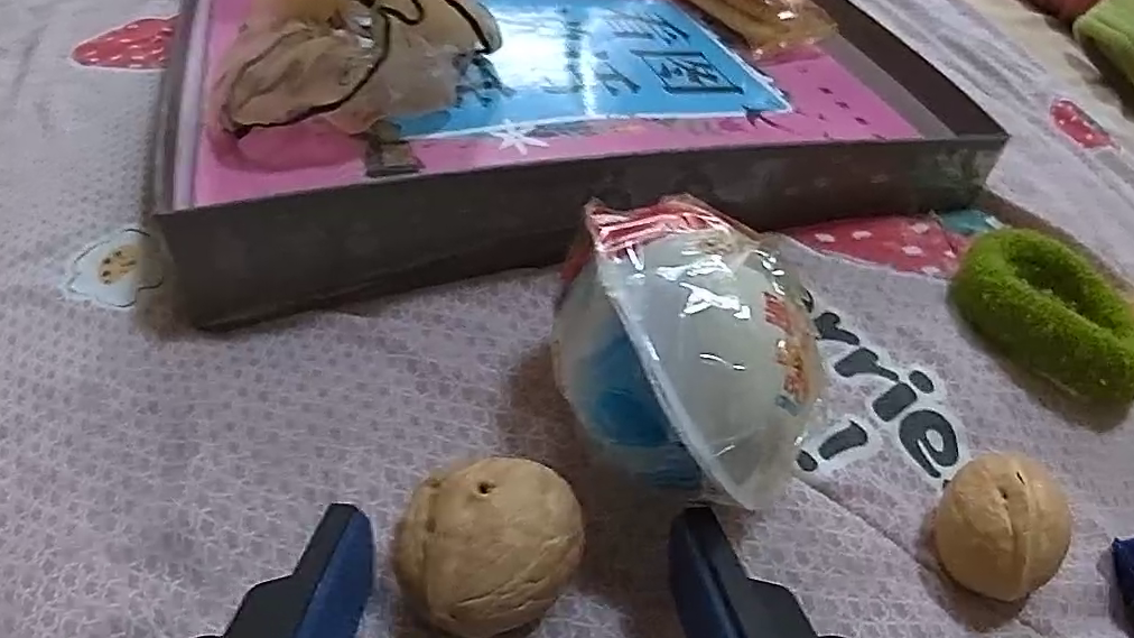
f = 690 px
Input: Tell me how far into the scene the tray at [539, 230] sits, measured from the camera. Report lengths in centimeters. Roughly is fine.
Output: 18 cm
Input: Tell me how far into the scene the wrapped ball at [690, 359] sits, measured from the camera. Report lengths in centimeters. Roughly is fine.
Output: 11 cm
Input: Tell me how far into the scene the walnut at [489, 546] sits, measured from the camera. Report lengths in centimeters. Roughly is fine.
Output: 10 cm
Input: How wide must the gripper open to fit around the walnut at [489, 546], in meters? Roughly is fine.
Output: 0.03 m
